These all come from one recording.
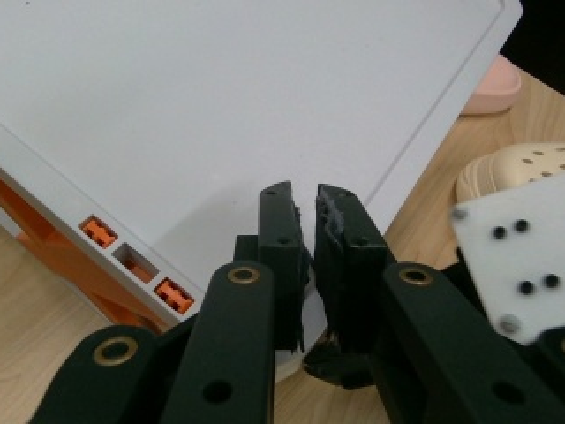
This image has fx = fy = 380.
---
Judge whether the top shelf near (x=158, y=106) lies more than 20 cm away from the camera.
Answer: No
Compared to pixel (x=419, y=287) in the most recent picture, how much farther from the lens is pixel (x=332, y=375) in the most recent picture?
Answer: 14 cm
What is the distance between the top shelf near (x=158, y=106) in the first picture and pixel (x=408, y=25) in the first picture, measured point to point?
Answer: 13 cm
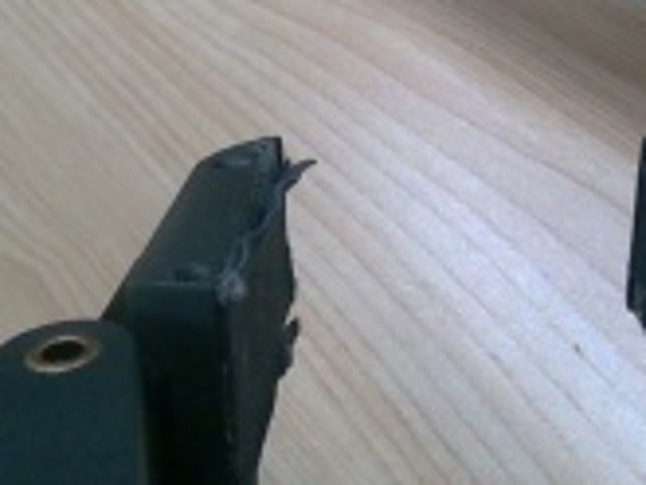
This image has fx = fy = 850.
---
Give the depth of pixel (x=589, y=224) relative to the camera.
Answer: 20 cm
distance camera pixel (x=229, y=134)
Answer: 24 cm
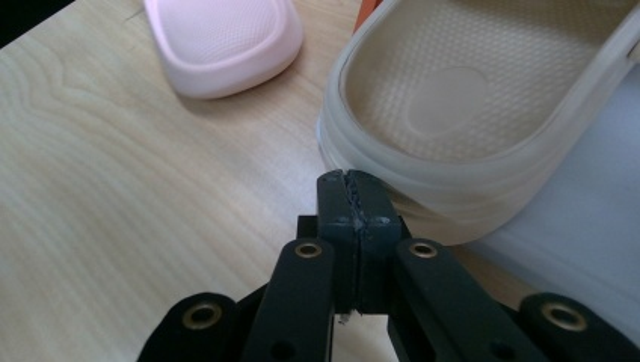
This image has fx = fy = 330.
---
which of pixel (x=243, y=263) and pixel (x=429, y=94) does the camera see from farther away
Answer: Pixel (x=243, y=263)
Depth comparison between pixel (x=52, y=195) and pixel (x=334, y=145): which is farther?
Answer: Pixel (x=52, y=195)
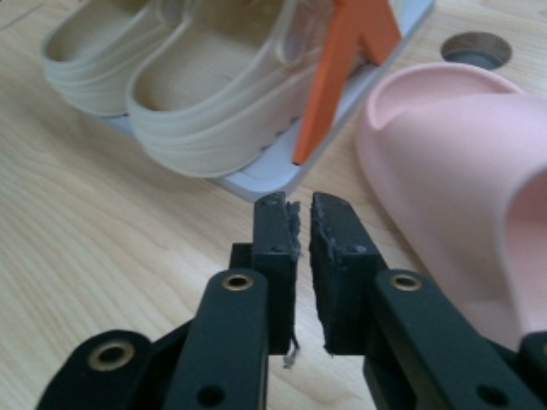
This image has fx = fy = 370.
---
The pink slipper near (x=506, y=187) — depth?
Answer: 13 cm
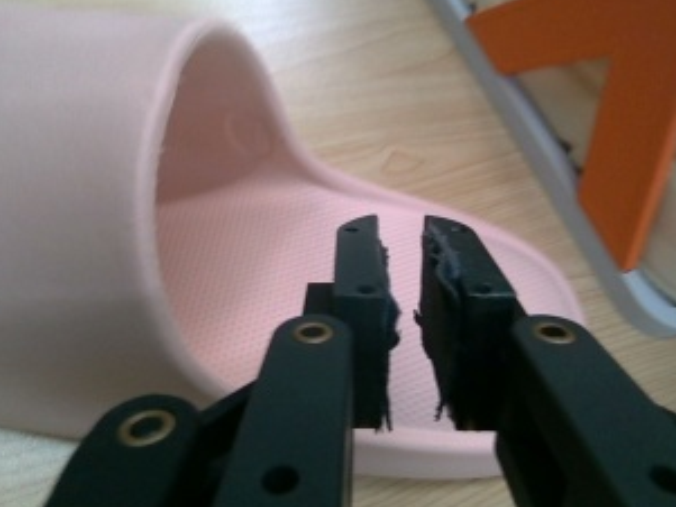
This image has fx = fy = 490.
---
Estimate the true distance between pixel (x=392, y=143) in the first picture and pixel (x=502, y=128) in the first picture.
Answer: 37 cm
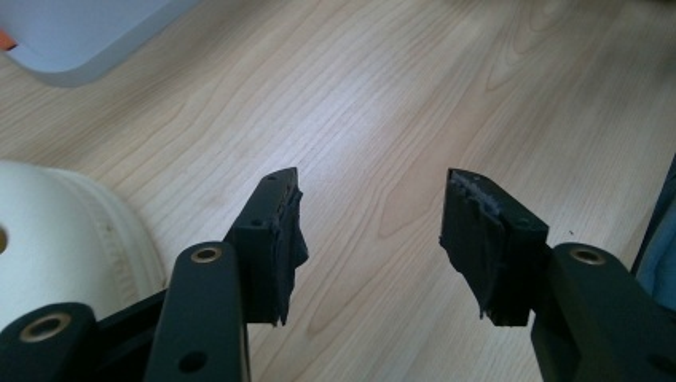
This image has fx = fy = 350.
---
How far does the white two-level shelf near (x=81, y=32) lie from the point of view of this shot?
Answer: 19 cm
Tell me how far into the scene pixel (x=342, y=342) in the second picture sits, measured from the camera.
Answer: 20 cm
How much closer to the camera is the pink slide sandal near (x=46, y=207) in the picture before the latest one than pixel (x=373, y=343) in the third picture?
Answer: 3 cm
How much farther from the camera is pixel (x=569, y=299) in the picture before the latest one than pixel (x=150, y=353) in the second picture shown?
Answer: 12 cm
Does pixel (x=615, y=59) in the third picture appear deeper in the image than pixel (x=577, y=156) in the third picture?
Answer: No
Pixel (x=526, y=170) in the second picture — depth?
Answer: 21 cm
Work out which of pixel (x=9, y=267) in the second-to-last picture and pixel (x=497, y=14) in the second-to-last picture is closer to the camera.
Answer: Pixel (x=9, y=267) in the second-to-last picture
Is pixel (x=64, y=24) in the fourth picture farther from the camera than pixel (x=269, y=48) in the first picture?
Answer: Yes
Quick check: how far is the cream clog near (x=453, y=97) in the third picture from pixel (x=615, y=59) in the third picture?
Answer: 5 cm
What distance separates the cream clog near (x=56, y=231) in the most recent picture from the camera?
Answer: 11 cm
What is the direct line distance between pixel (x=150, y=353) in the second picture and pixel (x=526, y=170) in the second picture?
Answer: 15 cm
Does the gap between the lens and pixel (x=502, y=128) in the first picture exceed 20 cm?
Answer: Yes
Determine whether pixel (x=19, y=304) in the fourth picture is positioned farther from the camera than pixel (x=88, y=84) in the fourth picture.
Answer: No
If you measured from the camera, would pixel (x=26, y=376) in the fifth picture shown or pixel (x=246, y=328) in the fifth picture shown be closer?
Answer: Pixel (x=26, y=376) in the fifth picture shown
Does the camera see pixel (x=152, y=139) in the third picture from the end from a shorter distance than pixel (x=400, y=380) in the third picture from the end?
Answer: No
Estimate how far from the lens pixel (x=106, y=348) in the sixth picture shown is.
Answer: 6 cm
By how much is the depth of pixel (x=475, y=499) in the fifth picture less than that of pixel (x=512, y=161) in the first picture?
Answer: 16 cm
